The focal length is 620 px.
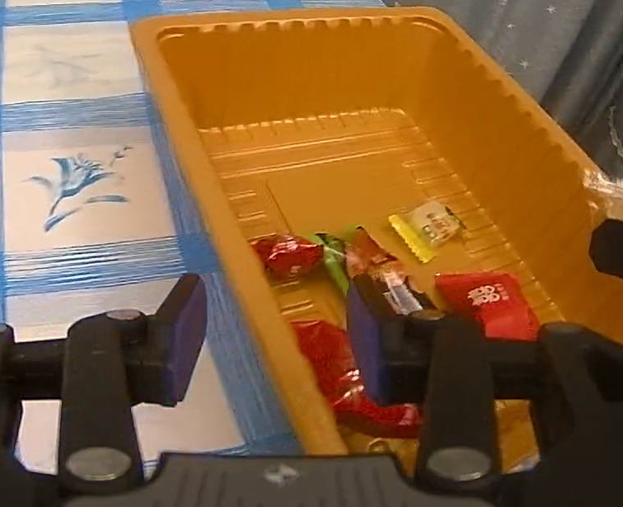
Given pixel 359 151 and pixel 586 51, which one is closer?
pixel 359 151

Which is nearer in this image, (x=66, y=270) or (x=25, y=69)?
(x=66, y=270)

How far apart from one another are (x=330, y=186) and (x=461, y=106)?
0.101m

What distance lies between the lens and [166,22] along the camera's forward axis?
0.994 feet

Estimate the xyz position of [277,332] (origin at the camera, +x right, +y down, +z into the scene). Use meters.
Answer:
(-0.011, 0.027, 0.206)

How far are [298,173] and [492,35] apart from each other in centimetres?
89.1

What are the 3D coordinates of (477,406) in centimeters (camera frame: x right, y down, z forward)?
(2.2, 2.1, 7.8)

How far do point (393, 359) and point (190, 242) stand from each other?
0.698ft

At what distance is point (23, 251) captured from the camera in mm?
269

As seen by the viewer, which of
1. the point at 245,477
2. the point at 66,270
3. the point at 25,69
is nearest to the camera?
the point at 245,477

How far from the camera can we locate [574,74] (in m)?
1.256

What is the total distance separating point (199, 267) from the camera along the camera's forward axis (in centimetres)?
29.2

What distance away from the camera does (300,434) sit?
0.618ft

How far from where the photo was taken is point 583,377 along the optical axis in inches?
3.27

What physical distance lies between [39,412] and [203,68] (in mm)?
200

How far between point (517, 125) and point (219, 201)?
193 millimetres

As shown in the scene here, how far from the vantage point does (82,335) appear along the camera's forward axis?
0.093 meters

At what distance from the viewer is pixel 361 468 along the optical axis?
2.60 inches

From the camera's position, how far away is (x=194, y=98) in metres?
0.332

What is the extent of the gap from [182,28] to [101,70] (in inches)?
3.18

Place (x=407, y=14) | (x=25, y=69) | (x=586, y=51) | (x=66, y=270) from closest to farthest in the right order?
(x=66, y=270) < (x=25, y=69) < (x=407, y=14) < (x=586, y=51)

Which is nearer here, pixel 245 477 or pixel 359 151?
pixel 245 477

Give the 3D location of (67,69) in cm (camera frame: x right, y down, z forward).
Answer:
(-15.1, -11.0, 34.9)
